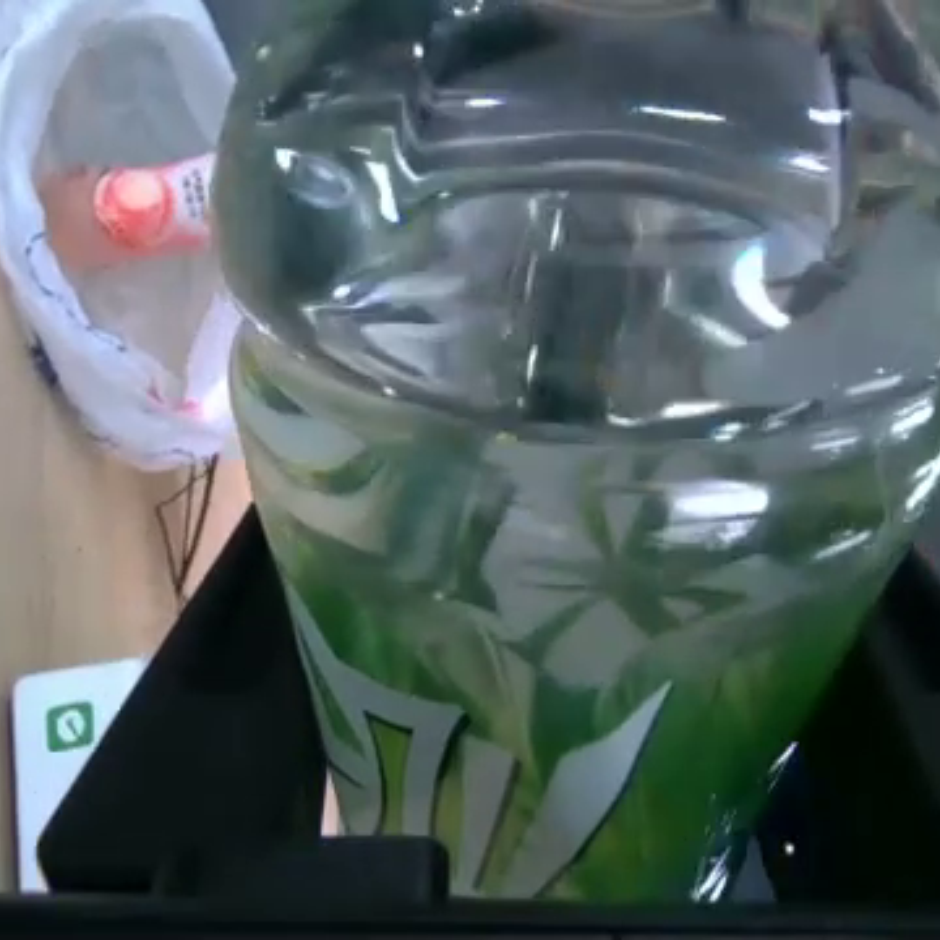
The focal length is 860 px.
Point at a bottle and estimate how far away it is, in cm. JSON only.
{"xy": [121, 212], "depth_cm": 54.7}
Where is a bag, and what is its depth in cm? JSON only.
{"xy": [139, 82], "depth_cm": 56.6}
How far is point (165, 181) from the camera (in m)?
0.560
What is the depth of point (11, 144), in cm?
46.3
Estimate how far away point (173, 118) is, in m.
0.593
